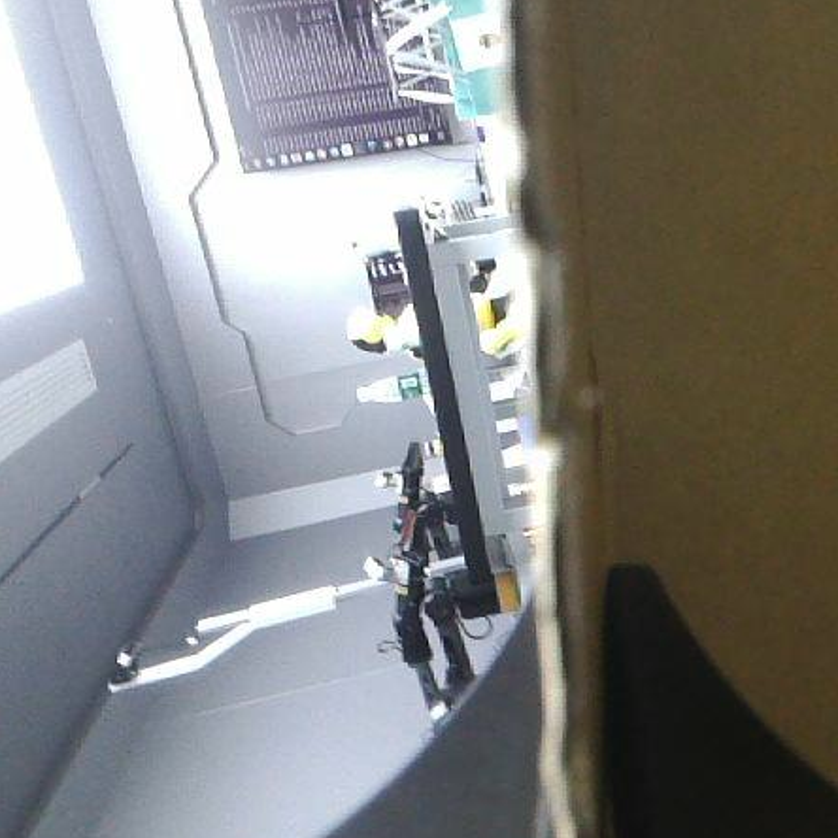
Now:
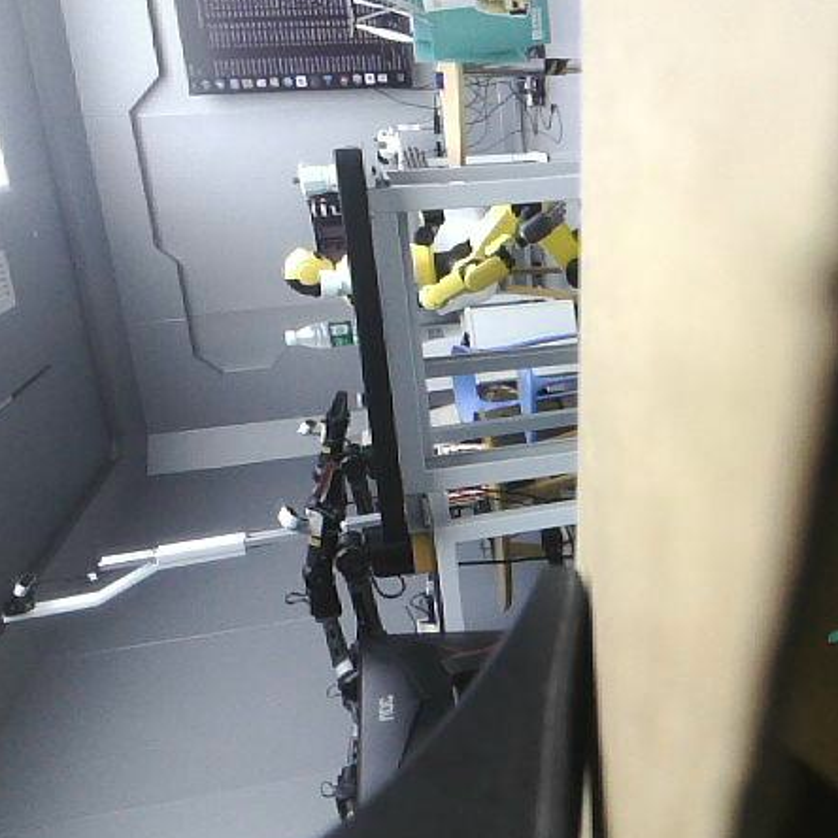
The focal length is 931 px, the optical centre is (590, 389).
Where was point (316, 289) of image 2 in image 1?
[380, 346]
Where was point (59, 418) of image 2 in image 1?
[145, 493]
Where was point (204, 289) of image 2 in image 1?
[272, 357]
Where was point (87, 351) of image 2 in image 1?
[167, 427]
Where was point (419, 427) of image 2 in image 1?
[494, 469]
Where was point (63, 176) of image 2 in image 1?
[132, 263]
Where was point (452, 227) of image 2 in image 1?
[504, 273]
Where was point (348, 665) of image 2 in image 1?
[442, 708]
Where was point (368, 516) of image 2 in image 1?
[451, 560]
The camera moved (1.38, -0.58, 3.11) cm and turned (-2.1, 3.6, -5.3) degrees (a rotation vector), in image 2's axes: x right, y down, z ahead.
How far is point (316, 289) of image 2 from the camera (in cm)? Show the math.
Match in image 1: (380, 346)
Lens distortion: small
Without the rotation = (380, 346) rotated by (2.1, -3.6, 5.3) degrees = (324, 288)
Shift in x = 324 - 316 = 8 px, too small to triangulate
Depth by eye: about 311.0 cm
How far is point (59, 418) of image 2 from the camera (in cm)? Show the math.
Match in image 1: (145, 493)
Lens distortion: small
Without the rotation = (145, 493) rotated by (2.1, -3.6, 5.3) degrees = (66, 416)
Shift in x = 66 - 59 = 7 px, too small to triangulate
Depth by eye: about 498.6 cm
